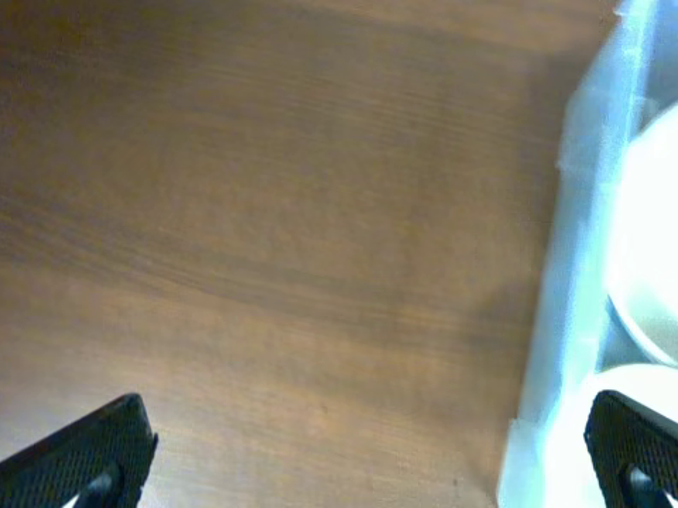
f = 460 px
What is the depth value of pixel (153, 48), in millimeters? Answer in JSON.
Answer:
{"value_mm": 422}
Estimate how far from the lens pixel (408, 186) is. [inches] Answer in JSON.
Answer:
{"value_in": 15.0}
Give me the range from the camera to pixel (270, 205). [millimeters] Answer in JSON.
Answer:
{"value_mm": 388}
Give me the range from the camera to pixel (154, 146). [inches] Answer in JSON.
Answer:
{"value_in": 16.0}
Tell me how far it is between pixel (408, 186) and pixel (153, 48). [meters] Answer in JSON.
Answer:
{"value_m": 0.262}
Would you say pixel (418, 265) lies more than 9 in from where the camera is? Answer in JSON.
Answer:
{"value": true}
